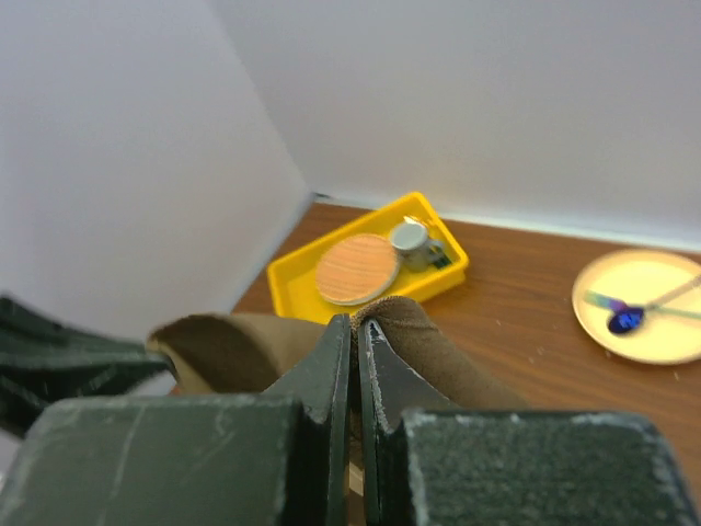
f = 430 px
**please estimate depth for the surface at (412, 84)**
0.759 m

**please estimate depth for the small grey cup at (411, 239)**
0.819 m

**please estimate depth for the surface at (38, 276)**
0.705 m

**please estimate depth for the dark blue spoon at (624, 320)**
0.643 m

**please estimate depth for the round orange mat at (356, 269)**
0.886 m

